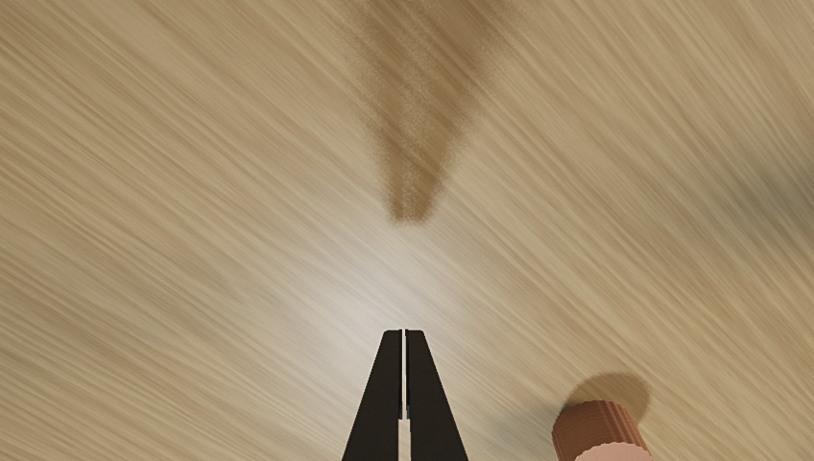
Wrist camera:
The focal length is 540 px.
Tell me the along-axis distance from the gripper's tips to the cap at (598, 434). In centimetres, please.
~1.1 centimetres
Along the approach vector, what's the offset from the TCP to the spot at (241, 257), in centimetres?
~2.7 centimetres
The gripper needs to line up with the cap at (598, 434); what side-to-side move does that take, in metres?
0.062 metres to the right
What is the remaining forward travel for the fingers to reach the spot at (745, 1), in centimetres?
~3.0 centimetres
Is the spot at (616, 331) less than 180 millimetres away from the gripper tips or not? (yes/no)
yes
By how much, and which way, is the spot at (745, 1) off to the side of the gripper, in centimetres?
8.2 centimetres to the right
